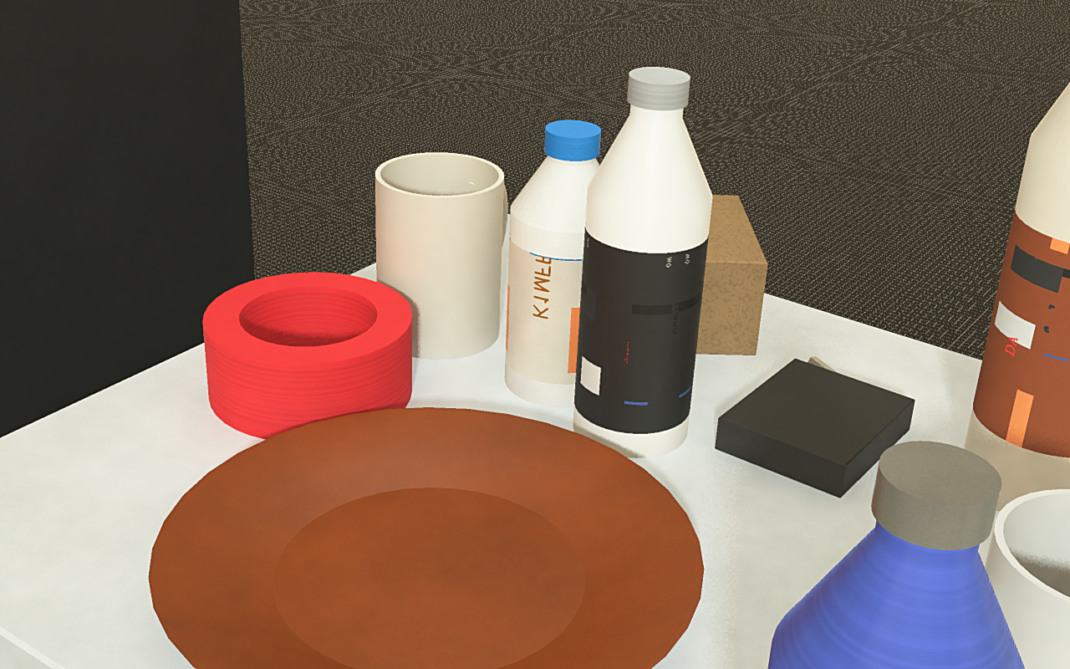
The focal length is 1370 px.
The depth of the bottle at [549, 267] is 29.0 inches.
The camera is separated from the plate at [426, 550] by 25.3 inches.
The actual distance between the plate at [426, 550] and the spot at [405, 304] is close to 7.1 inches.
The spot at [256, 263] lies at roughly 97.9 inches from the camera.
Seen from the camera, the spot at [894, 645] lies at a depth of 13.5 inches.
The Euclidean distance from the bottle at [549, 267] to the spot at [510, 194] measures 83.8 inches.
